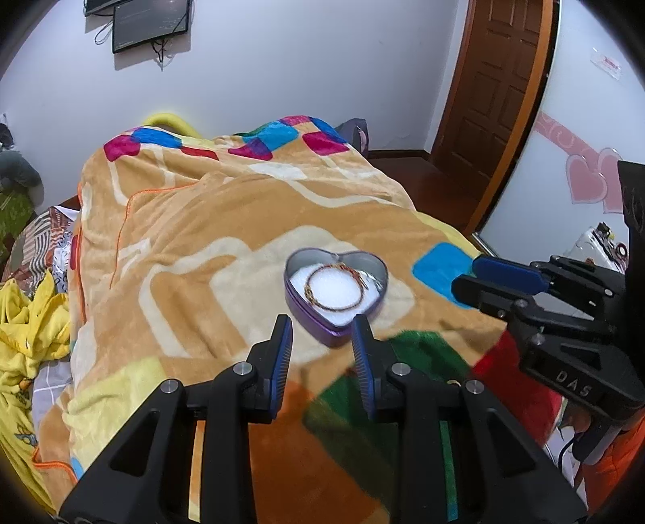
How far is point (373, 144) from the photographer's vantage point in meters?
1.76

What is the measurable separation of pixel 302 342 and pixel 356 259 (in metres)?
0.10

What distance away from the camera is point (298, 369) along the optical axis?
190 mm

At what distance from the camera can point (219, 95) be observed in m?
1.02

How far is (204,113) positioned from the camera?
3.472 ft

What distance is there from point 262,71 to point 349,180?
1022 millimetres

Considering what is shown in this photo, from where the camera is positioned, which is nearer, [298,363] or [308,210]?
[298,363]

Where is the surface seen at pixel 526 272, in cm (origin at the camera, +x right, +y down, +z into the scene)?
(13.1, 0.8, 12.0)

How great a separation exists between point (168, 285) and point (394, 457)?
260 millimetres

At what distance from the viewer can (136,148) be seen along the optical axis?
1.289 ft

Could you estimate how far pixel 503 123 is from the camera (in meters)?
1.20

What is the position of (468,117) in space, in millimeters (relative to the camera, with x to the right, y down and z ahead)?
(1132, -1108, 1453)

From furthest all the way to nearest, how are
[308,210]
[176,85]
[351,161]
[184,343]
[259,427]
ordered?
[176,85], [351,161], [308,210], [184,343], [259,427]

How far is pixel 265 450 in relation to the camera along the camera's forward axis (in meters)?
0.12

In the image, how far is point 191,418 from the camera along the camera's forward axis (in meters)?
0.06

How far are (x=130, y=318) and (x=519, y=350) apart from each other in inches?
12.26

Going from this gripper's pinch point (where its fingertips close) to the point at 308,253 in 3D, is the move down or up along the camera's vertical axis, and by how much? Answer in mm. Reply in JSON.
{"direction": "up", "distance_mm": 41}

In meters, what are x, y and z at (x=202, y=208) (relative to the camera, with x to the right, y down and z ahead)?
(-0.156, -0.066, 0.290)

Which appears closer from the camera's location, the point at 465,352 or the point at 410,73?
the point at 465,352

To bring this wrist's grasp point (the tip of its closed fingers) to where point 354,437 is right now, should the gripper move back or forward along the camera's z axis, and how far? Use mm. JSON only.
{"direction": "forward", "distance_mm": 20}

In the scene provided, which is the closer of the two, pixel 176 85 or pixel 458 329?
pixel 458 329

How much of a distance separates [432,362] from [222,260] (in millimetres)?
240

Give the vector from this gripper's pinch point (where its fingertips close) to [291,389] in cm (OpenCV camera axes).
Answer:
(-2.5, 6.9, 4.8)

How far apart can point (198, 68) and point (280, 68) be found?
1.472 ft

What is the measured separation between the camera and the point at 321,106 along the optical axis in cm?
134.8

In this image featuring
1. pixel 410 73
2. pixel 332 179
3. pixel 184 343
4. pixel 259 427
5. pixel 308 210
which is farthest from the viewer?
pixel 410 73

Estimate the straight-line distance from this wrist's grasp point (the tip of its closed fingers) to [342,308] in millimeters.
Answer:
88
